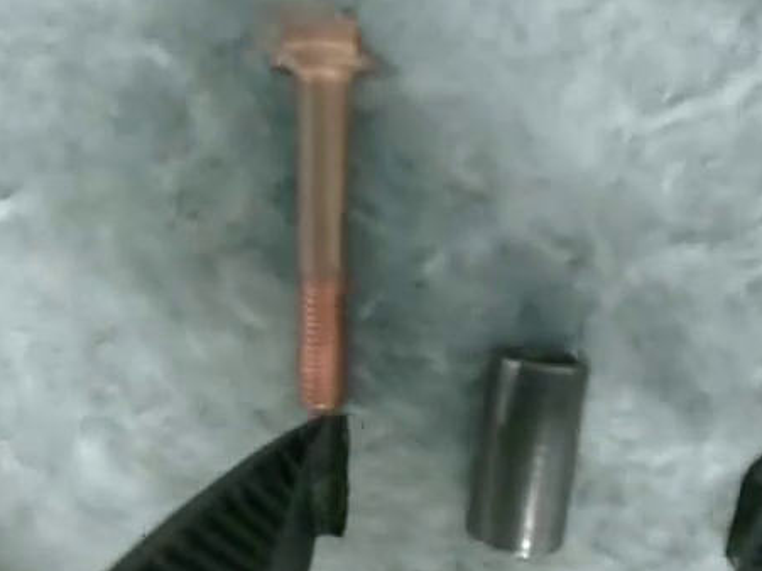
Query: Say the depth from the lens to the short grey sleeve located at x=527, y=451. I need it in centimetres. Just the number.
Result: 12.7
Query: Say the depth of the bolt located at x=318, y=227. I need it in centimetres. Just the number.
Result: 13.7
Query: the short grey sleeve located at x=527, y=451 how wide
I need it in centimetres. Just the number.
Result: 1.7
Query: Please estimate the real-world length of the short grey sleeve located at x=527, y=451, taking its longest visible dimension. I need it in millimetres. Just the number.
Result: 34
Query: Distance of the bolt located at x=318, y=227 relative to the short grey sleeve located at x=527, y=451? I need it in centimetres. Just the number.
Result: 5.4
